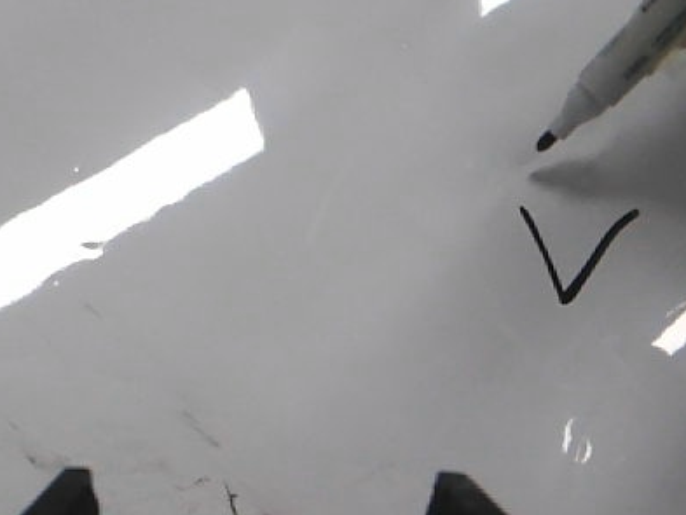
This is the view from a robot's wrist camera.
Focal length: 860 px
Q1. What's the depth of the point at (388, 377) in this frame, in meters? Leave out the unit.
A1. 0.251

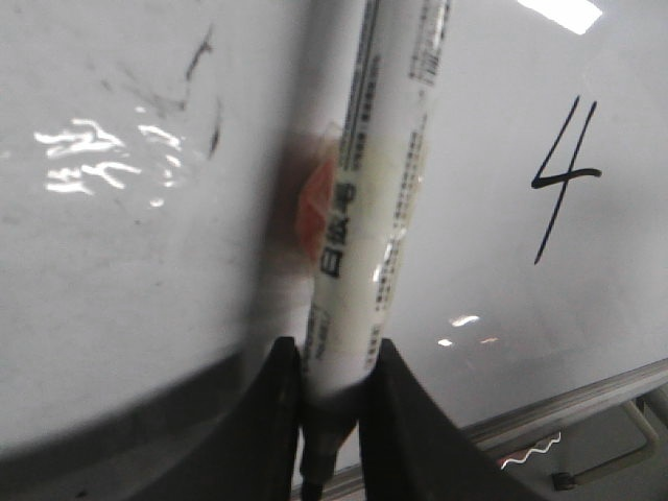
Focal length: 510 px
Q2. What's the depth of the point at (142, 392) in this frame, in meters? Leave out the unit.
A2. 0.105

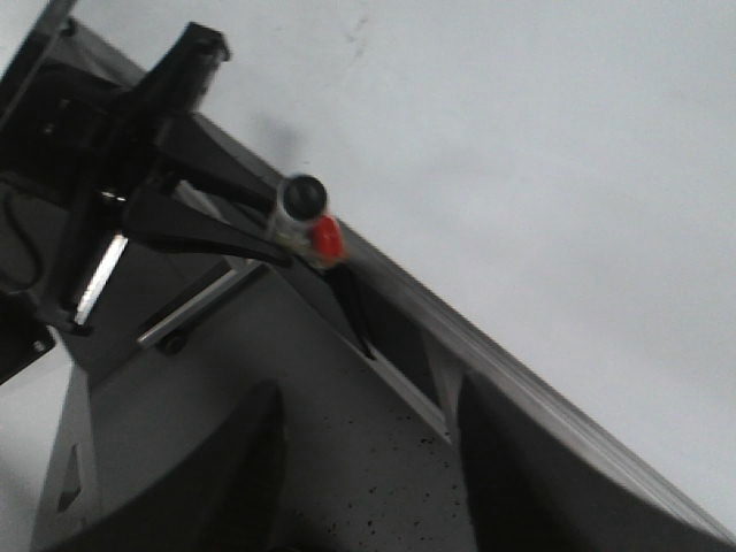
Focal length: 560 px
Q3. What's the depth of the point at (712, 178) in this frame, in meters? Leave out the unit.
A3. 0.211

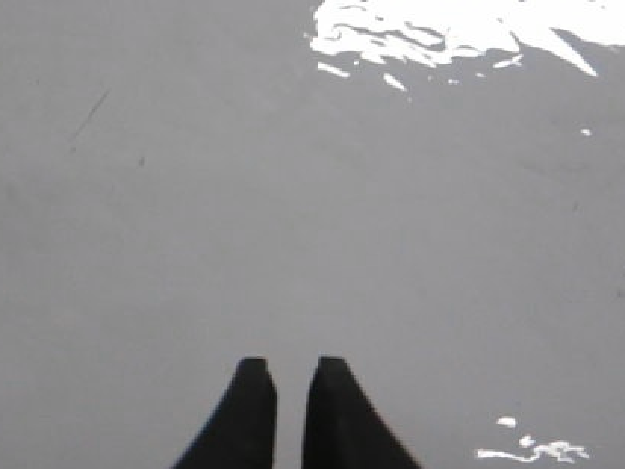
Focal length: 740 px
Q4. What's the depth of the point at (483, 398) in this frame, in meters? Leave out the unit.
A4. 0.204

